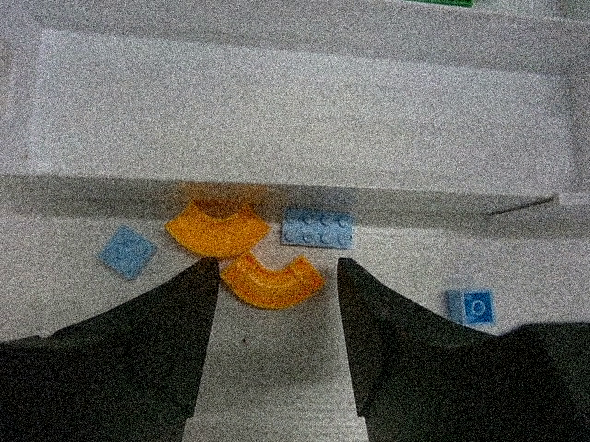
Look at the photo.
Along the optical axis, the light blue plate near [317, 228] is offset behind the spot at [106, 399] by 9.8 cm.
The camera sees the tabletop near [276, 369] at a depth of 15.2 cm.
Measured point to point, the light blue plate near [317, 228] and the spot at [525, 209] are 8.9 cm apart.
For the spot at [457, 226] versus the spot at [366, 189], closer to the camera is the spot at [366, 189].
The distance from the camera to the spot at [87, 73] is 15.5 cm.
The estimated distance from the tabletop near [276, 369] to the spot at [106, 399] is 9.8 cm.
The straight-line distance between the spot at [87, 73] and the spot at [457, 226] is 18.2 cm.
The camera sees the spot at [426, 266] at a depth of 16.8 cm.
